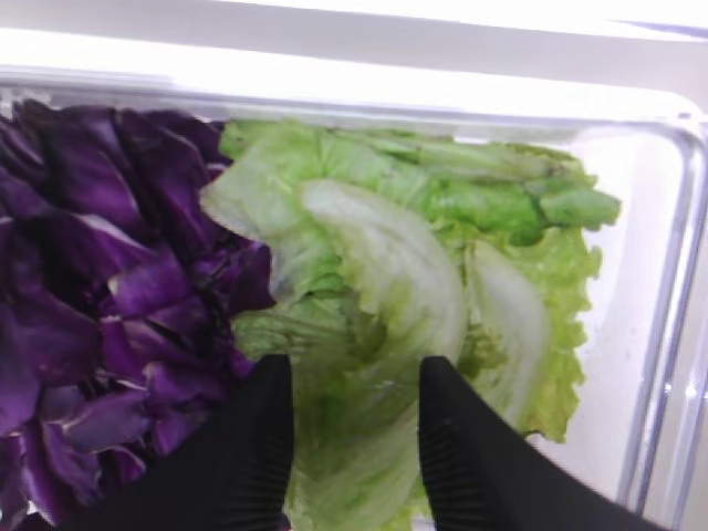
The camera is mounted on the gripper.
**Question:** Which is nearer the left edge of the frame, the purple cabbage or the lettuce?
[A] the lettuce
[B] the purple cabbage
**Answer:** B

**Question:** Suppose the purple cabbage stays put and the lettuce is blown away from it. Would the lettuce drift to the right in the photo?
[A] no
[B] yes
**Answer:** B

